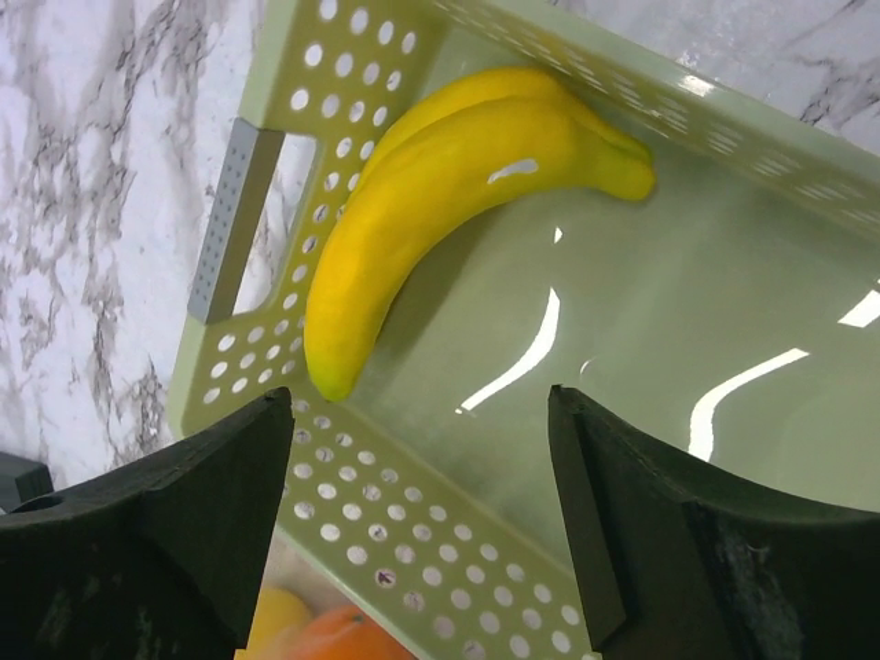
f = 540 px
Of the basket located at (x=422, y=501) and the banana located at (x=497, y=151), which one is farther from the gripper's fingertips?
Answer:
The basket
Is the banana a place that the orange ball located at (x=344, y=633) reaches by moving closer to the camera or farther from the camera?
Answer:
Closer
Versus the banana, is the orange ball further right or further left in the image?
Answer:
Left
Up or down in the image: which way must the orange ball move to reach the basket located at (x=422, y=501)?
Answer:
Up
